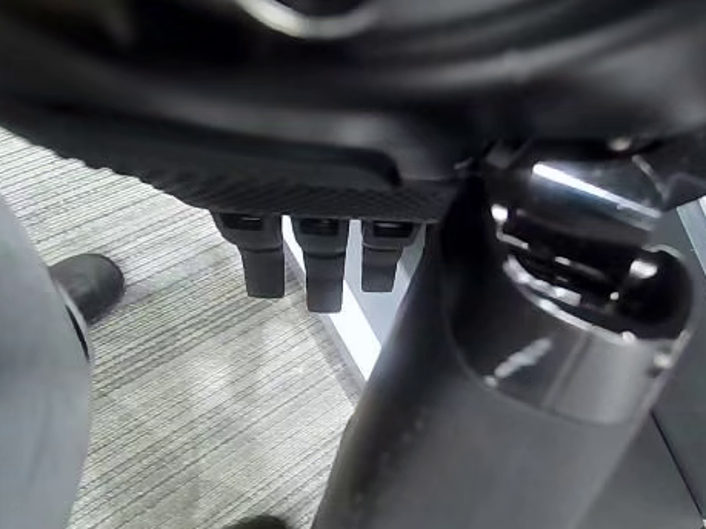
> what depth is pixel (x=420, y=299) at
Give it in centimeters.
6.9 centimeters
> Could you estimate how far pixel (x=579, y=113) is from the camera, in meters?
0.053 meters
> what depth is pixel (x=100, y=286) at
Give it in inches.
20.7 inches
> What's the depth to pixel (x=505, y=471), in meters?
0.062 meters
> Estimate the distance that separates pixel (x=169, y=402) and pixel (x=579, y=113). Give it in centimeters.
59.1 centimeters
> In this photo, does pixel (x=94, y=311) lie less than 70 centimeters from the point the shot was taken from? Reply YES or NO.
YES
